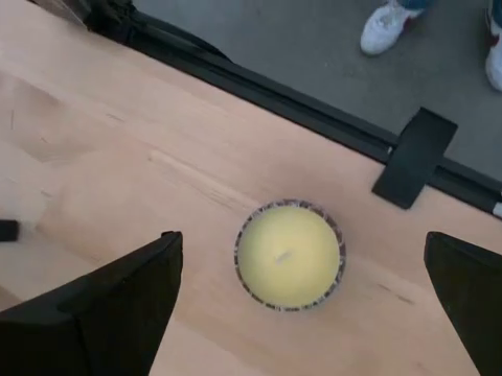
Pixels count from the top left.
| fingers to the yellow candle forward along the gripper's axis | 71 mm |
